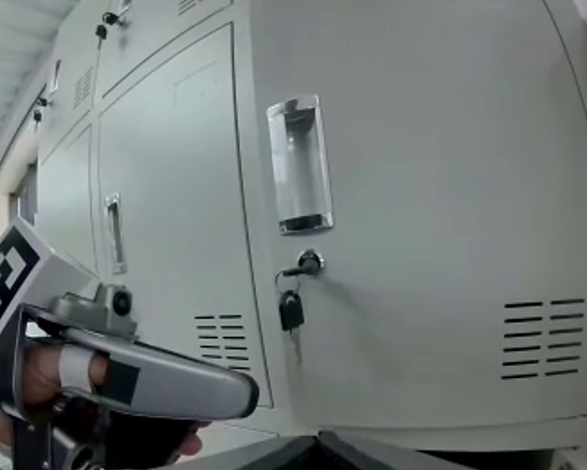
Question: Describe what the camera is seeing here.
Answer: A close view of a bank of metal lockers with keys hanging from their locks, with a hand holding a gripper-like device at the lower left.

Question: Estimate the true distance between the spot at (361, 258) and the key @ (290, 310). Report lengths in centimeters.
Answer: 6.4 centimeters

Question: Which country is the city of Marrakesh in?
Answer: Marrakesh is in Morocco.

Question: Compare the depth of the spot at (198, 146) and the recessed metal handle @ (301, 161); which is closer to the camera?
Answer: The recessed metal handle @ (301, 161)

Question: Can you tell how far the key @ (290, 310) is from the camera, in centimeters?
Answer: 17.3 centimeters

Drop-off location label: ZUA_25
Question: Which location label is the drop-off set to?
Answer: ZUA_25

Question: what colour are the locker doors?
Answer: Light grey

